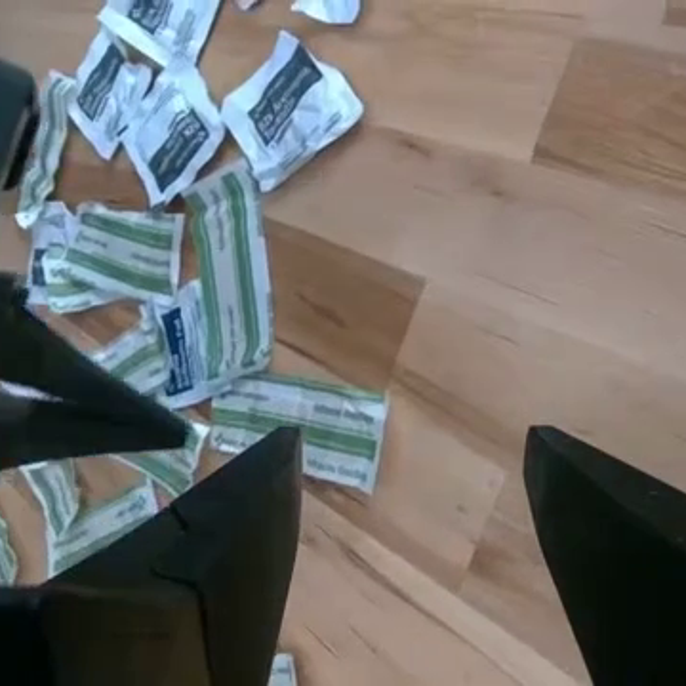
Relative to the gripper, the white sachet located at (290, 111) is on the left.
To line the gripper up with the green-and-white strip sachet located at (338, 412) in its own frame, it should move 1.9 cm left and 4.4 cm down.
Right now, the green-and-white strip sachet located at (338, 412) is 11.2 cm from the gripper tips.
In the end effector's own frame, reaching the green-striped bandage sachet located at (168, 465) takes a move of 9.5 cm left, 8.7 cm down and 13.4 cm forward.
